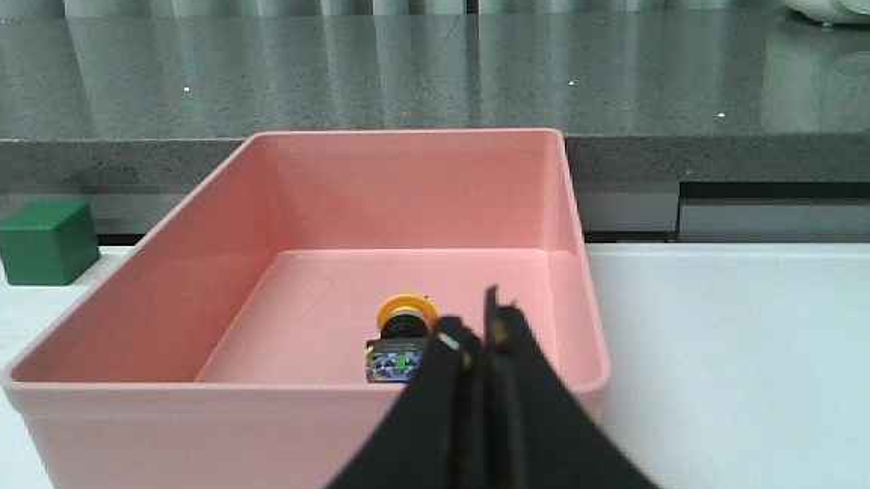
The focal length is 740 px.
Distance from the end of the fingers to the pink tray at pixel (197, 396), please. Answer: 206 mm.
